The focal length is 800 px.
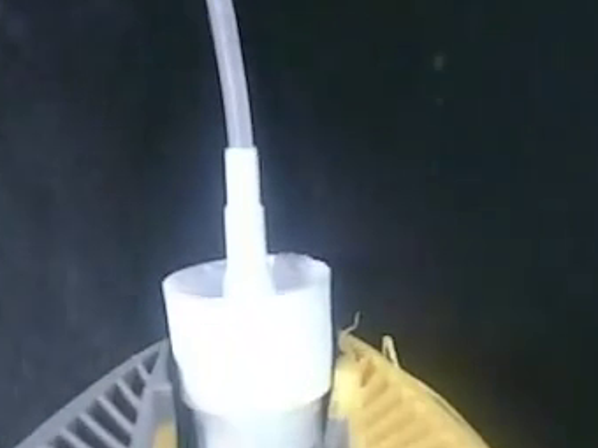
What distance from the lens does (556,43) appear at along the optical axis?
0.127 m

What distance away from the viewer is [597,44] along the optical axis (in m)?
0.127

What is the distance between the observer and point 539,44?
0.417ft

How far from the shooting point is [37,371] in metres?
0.146

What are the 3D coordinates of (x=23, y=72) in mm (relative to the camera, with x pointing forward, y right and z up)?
(127, -43, 24)

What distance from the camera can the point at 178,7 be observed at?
0.126 meters

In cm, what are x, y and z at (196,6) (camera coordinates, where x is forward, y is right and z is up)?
(12.6, -1.6, 3.4)

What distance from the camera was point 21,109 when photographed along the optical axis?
0.129 m

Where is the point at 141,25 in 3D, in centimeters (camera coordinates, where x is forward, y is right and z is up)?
(12.3, -2.4, 3.0)

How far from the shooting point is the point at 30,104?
5.08 inches

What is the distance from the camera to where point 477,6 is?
0.125 m

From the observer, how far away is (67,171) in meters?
0.133
